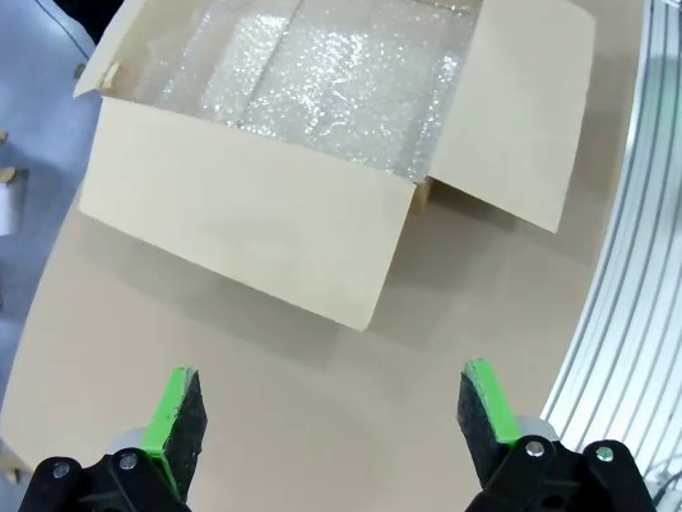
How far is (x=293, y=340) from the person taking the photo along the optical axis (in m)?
0.44

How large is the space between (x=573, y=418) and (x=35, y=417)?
685mm

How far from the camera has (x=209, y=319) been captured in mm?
462

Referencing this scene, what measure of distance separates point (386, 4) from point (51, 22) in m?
2.31

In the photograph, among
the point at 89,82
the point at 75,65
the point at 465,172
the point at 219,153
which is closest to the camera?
the point at 465,172

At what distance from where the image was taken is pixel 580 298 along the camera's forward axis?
1.329 feet

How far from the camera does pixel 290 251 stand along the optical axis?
382 millimetres

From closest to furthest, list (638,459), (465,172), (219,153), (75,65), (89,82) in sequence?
(465,172), (219,153), (89,82), (638,459), (75,65)

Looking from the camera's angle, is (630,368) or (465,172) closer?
(465,172)

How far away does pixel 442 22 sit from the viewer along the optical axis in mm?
470

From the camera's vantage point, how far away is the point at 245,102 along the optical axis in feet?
1.62

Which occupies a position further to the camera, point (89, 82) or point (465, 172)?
point (89, 82)

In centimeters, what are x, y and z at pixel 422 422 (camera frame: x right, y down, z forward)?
(7.7, 15.6, 41.0)

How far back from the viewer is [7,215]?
1654 millimetres

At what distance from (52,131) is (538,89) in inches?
79.03

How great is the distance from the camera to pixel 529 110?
14.00 inches

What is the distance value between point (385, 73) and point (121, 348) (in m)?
0.42

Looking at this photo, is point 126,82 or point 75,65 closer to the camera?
point 126,82

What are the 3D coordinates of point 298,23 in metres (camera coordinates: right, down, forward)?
(-0.048, -0.277, 0.501)

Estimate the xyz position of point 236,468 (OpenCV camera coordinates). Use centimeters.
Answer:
(-10.5, 21.7, 42.9)

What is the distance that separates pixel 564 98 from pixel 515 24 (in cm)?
8.0

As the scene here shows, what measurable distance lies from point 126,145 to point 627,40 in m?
0.58

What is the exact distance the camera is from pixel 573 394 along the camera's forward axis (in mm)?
513
